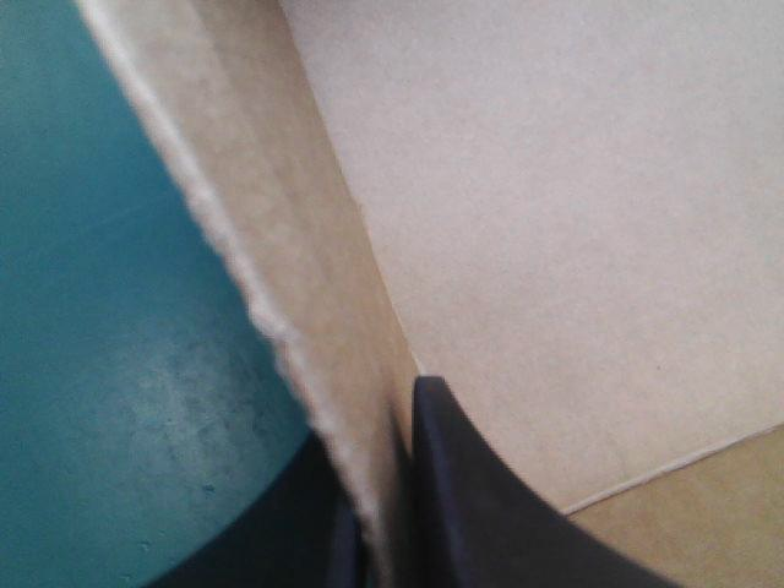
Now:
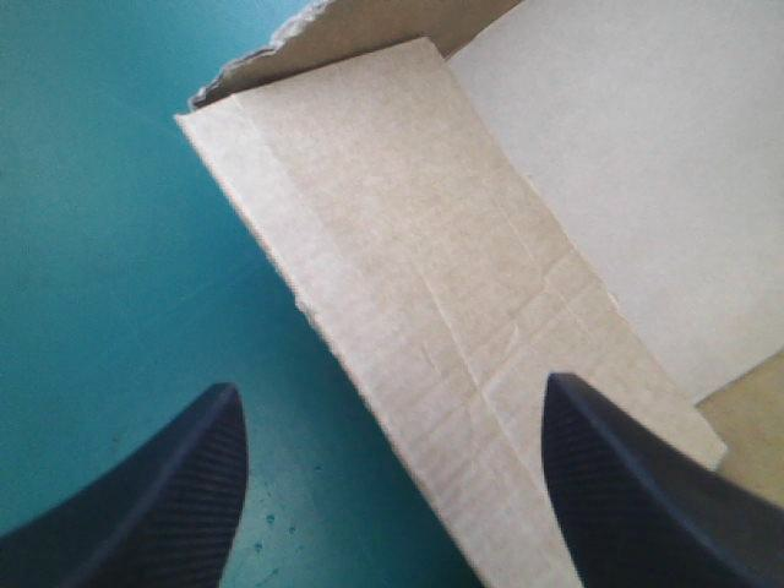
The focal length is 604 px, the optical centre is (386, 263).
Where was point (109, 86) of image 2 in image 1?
out of view
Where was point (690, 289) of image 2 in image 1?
[705, 312]
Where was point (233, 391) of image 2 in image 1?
on the gripper
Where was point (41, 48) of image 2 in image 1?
out of view
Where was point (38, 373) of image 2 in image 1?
out of view
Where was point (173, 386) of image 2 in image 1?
[17, 367]
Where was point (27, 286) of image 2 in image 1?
out of view
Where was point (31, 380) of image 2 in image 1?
out of view
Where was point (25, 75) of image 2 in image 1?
out of view
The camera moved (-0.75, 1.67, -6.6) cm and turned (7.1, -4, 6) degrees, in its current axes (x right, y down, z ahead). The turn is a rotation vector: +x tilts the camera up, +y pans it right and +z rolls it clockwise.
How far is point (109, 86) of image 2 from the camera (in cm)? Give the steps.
Match in image 1: out of view, so can't triangulate
Depth: about 26.8 cm
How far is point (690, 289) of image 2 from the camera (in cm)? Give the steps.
Match in image 1: (705, 312)
Lens distortion: small
Corrected for the turn = (705, 312) rotated by (-7.1, 4, -6) degrees = (774, 354)
Parallax in x = 774 - 690 = 84 px
Pixels from centre = 774 - 386 = 388 px
Depth = (focal length * move right - pixels from centre * move ahead) / parallax = (604 * (-0.75) - 388 * (-6.6)) / 84 = (-453 - (-2560.8)) / 84 = 2107.8 / 84 = 25.1 cm
